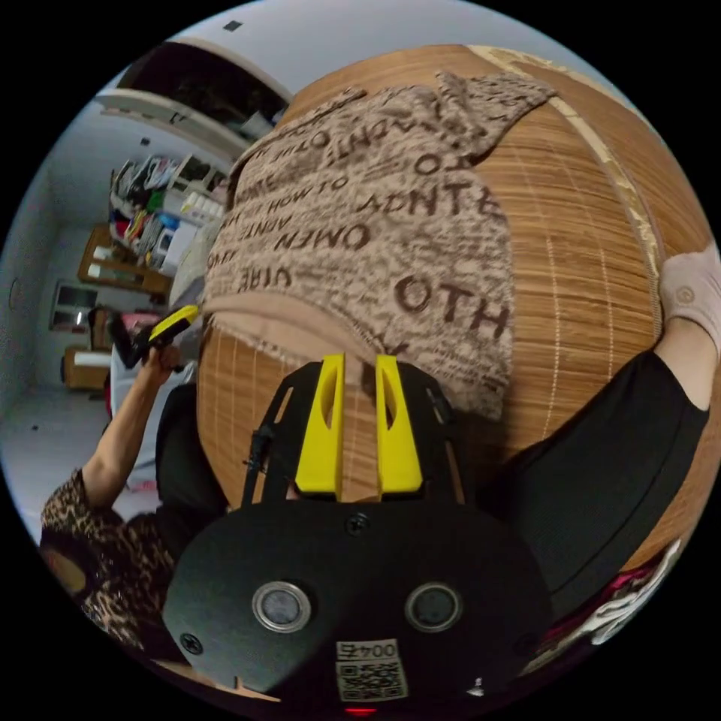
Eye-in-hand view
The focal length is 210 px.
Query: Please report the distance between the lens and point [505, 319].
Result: 0.182 m
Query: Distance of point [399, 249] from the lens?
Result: 0.237 m
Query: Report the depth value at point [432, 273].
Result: 0.218 m
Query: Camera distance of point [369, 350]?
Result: 0.252 m
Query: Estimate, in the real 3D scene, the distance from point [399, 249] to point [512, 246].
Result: 0.136 m
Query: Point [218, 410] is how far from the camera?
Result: 0.441 m
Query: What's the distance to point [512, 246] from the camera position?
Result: 0.174 m
